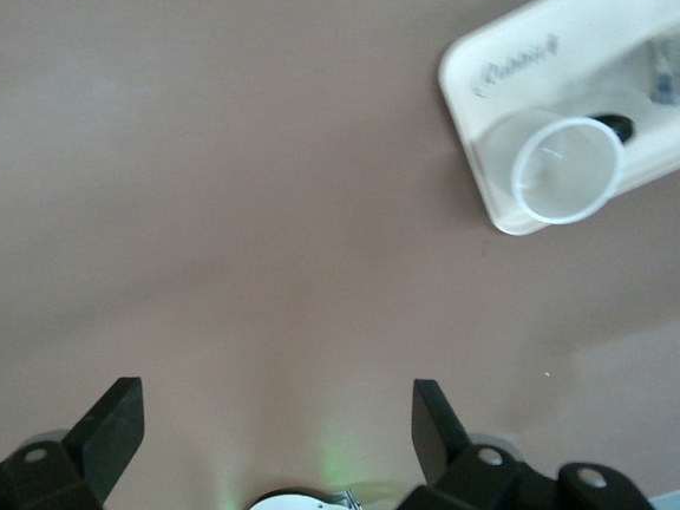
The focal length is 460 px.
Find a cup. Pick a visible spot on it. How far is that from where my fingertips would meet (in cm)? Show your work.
Where the fingertips would meet: at (277, 404), depth ≈ 16.4 cm
Cup: at (563, 168), depth ≈ 47.0 cm
Ahead = object depth - fingertip depth = 47.0 - 16.4 = 30.6 cm
Right of the fingertips ≈ 27.7 cm
Down from the fingertips ≈ -12.8 cm
Total distance = √(ahead² + right² + down²) = √(30.6² + 27.7² + (-12.8)²) = 43.2 cm
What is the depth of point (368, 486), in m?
0.67
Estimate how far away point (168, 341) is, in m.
0.56
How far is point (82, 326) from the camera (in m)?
0.54
